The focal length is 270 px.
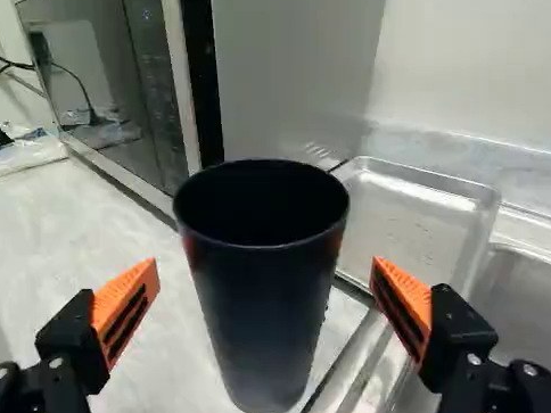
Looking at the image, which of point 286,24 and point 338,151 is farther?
point 338,151

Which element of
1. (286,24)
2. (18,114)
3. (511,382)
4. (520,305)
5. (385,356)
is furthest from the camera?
(18,114)

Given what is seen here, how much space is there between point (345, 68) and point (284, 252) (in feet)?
1.23

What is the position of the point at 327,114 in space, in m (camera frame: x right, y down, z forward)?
(0.075, -0.134, 0.398)

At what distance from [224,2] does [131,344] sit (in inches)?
11.67

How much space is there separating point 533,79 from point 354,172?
0.28m

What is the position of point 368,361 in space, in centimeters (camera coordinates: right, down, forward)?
(7.7, 13.0, 23.2)

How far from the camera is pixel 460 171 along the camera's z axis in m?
0.48

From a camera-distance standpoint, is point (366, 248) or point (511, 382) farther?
point (366, 248)

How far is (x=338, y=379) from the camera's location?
219 mm

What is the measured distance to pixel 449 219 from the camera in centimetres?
40.7

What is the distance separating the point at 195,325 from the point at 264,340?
5.69 inches

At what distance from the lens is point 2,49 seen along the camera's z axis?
0.52 meters

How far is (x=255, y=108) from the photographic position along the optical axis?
27.4 centimetres

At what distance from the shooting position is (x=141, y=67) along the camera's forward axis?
247mm

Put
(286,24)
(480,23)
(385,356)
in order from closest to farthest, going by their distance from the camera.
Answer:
(385,356) < (286,24) < (480,23)

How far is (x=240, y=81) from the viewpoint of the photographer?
0.24 meters

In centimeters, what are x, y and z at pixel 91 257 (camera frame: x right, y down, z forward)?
(-22.9, 6.4, 32.6)

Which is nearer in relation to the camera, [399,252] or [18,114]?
[399,252]

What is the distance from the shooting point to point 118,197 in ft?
1.44

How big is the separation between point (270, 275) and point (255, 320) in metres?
0.03

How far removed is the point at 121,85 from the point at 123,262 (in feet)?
0.67

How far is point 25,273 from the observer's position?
303 millimetres
